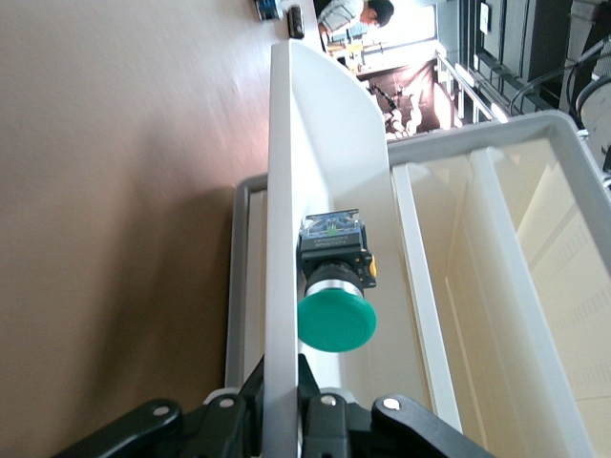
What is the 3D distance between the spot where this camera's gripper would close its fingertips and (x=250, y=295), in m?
0.137

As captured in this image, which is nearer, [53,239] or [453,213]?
[53,239]

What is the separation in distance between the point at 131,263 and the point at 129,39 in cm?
14.0

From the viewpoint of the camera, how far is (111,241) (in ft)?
0.611

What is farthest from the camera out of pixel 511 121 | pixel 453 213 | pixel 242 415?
pixel 453 213

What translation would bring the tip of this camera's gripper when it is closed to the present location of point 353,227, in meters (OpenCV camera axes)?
(0.035, -0.065, 0.034)

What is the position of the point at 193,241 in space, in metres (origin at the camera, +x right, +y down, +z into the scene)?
(-0.082, 0.006, 0.265)

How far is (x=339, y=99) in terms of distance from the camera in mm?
266

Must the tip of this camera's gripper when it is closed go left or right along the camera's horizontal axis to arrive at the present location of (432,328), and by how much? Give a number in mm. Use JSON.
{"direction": "right", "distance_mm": 97}

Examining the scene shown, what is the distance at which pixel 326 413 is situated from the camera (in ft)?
0.356

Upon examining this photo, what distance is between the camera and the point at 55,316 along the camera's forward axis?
0.150m

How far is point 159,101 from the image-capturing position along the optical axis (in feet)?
0.818

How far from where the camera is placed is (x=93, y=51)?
7.65 inches

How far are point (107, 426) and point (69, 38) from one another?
7.01 inches

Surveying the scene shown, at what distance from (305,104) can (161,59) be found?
106 mm

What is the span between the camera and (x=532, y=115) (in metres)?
0.301

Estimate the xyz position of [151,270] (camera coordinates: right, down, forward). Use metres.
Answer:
(-0.091, 0.022, 0.213)

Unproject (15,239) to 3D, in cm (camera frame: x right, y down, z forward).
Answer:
(-11.0, 0.3, 13.8)

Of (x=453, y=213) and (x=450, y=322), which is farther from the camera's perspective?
(x=450, y=322)

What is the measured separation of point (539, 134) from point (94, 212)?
328 millimetres

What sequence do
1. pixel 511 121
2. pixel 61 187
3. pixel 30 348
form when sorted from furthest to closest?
pixel 511 121 → pixel 61 187 → pixel 30 348

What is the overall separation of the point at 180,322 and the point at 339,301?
12.1 centimetres

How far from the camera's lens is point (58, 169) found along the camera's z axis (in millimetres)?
162

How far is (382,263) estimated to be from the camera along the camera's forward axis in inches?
14.31

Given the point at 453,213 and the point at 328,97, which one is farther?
the point at 453,213

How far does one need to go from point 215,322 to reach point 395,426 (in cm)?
19.9

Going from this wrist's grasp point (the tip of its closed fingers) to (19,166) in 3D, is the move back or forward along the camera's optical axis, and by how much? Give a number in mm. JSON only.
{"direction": "back", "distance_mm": 20}
